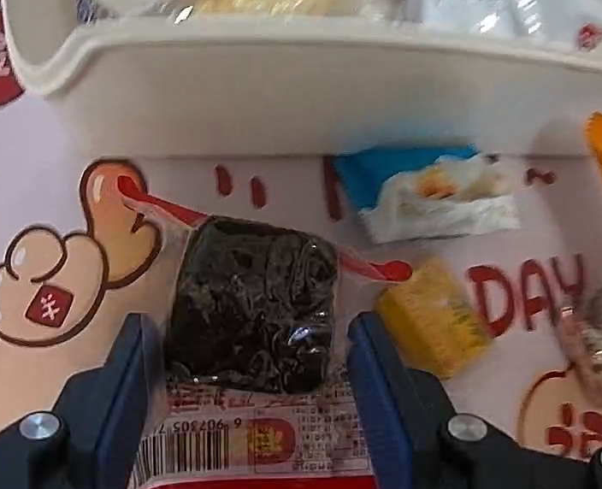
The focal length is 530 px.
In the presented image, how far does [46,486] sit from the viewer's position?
2.55 inches

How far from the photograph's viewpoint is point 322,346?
0.393 feet

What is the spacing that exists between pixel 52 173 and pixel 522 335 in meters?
0.210

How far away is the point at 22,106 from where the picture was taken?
201 mm

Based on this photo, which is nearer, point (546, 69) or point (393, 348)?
point (393, 348)

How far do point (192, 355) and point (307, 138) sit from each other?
0.113m

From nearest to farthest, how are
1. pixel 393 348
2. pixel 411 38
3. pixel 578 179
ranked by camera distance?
pixel 393 348
pixel 411 38
pixel 578 179

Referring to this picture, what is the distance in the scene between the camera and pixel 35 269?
0.596 feet

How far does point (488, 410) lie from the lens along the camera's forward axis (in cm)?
20.0

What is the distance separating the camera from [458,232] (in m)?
0.208

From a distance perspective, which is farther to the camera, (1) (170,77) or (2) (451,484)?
(1) (170,77)

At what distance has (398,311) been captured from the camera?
7.48 inches

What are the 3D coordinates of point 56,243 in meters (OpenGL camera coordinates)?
(-0.093, -0.001, -0.187)

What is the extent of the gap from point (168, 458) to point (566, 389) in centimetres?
17.8

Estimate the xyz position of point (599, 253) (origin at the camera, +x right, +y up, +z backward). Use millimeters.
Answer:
(153, -8, -238)

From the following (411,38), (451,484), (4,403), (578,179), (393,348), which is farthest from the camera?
(578,179)

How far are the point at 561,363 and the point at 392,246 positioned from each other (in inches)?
3.83

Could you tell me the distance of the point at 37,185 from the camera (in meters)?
0.192

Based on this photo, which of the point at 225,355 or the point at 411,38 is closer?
the point at 225,355

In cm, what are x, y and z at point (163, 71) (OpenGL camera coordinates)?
(-4.0, 5.0, -14.3)

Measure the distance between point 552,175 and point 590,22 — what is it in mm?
110

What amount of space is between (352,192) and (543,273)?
0.101 meters

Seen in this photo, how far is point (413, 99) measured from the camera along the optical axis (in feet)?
0.582
